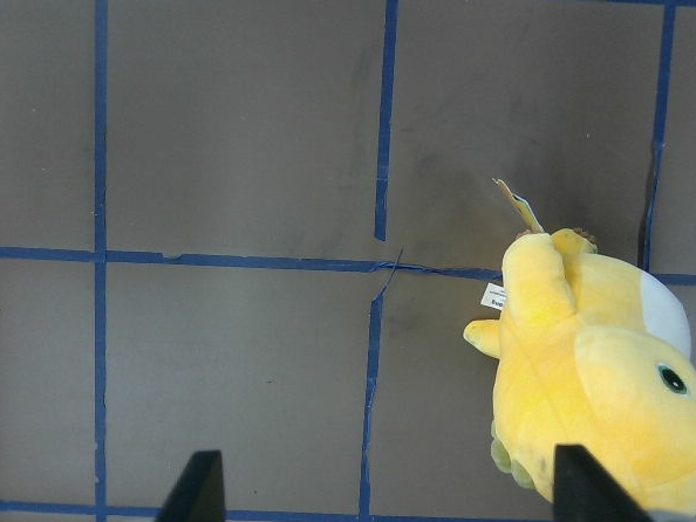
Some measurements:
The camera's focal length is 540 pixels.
Input: I'd like to know the distance between the spot at (21, 300) and the spot at (339, 118).
Options: 321 mm | 491 mm | 210 mm
Output: 321 mm
Input: What is the depth value of the spot at (339, 118)?
Options: 273 mm | 795 mm | 466 mm | 1358 mm
Output: 466 mm
Input: Tell me how far into the scene the spot at (325, 516) sits, measured from the camera.
Options: 497 mm | 325 mm | 761 mm
Output: 497 mm
Input: Give me the range from the camera to the spot at (277, 510).
Options: 348 mm | 496 mm | 245 mm
Output: 496 mm
Input: the depth at the spot at (1, 478)?
Options: 1526 mm | 864 mm | 2696 mm | 489 mm
Output: 489 mm
Input: I want to know how far the spot at (21, 300) is from the camera.
Options: 476 mm | 747 mm
Output: 476 mm
Input: Checking: how far is the spot at (511, 376) from my camera right now?
Options: 71 mm | 339 mm | 155 mm
Output: 339 mm
Input: Need depth of the spot at (323, 420) from the camera.
Options: 106 mm | 489 mm | 49 mm | 228 mm
Output: 489 mm
